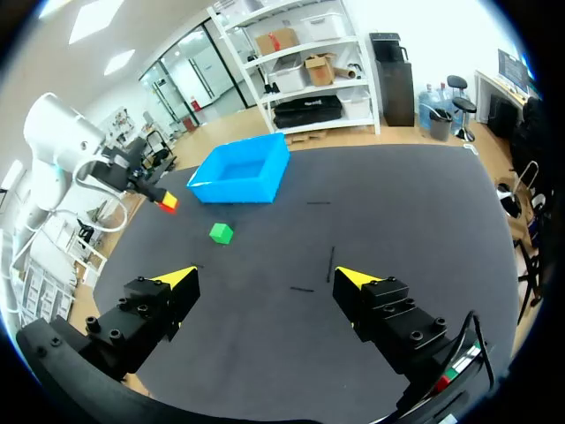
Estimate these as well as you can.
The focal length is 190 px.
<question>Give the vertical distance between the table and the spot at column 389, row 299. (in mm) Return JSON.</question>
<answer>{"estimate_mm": 179}</answer>
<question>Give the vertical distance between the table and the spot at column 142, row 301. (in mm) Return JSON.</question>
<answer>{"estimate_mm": 221}</answer>
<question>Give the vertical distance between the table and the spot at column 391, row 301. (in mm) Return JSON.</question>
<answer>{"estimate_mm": 177}</answer>
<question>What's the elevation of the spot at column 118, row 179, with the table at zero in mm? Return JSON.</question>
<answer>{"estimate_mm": 226}</answer>
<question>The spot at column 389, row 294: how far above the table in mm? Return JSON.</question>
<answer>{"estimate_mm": 181}</answer>
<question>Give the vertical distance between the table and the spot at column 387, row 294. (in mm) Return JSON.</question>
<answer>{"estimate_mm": 181}</answer>
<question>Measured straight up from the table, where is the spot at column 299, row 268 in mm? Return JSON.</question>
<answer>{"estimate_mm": 0}</answer>
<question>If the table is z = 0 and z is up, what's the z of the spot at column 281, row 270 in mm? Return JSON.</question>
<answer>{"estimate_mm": 0}</answer>
